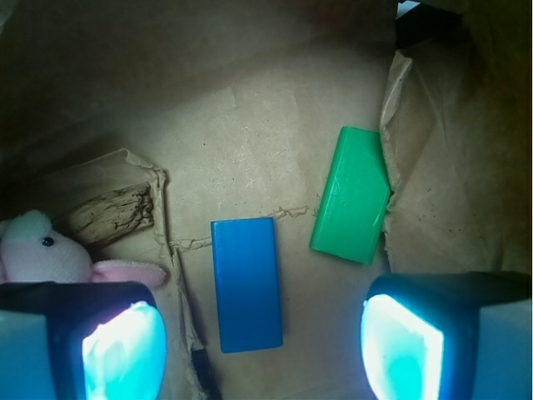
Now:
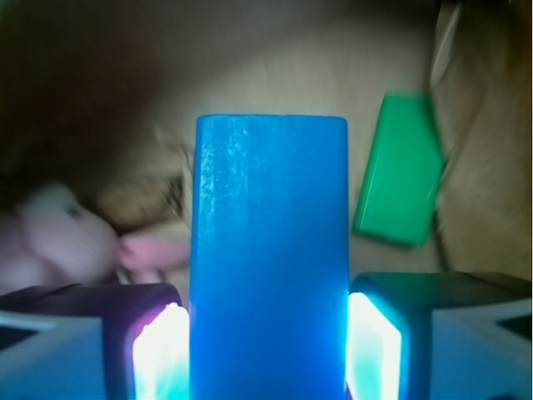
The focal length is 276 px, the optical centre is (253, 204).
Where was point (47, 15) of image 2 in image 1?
[19, 46]
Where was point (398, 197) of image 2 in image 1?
[350, 222]
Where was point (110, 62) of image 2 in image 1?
[81, 85]
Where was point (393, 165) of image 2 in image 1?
[346, 192]
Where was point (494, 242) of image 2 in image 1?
[434, 259]
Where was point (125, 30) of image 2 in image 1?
[96, 56]
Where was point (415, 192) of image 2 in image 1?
[365, 217]
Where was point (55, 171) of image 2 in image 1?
[25, 187]
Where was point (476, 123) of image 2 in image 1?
[424, 152]
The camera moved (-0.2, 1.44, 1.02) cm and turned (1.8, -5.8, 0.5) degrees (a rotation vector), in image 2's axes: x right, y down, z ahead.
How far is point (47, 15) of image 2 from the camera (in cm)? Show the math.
Match in image 1: (19, 46)
Lens distortion: too large to triangulate
Depth ≈ 8.8 cm
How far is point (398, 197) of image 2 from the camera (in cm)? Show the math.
Match in image 1: (350, 222)
Lens distortion: small
Without the rotation = (350, 222) rotated by (-1.8, 5.8, -0.5) degrees = (383, 231)
Parallax in y = 231 - 197 = 34 px
Pixels from centre = 231 - 204 = 27 px
Depth = (focal length * move down - pixels from centre * move ahead) / parallax = (276 * 1.44 - 27 * 1.02) / 34 = (397.44 - 27.54) / 34 = 369.9 / 34 = 10.9 cm
